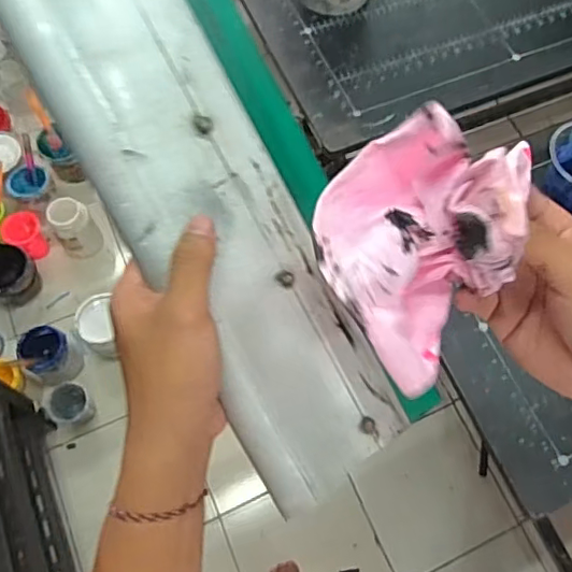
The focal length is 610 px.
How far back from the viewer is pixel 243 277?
356mm

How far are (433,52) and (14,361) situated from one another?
1052mm

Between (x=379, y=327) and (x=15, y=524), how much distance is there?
1.012 meters

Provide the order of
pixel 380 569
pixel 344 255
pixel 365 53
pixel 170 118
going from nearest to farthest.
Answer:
pixel 344 255, pixel 170 118, pixel 365 53, pixel 380 569

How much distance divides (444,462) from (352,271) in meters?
1.162

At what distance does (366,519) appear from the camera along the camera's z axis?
1.298 meters

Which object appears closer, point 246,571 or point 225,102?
point 225,102

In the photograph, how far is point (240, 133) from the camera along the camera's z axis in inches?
14.33

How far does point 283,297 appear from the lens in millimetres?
365

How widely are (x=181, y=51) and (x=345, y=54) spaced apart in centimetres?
51.7

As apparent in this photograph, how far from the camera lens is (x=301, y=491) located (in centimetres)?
35.8

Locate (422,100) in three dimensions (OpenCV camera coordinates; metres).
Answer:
(0.181, -0.246, 0.782)

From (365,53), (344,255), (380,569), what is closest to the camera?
(344,255)

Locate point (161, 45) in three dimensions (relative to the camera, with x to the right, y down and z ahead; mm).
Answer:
(-70, -137, 350)

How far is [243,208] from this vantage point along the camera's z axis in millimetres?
361

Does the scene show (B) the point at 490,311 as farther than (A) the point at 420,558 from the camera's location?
No

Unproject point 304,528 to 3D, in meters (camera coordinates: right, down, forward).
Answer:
(0.043, 0.510, 1.290)

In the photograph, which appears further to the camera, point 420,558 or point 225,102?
point 420,558

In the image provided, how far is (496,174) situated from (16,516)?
42.45 inches

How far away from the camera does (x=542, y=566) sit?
47.96 inches

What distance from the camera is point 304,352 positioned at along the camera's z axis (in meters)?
0.368

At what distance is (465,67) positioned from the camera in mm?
788

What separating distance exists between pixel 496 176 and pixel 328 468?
0.645ft
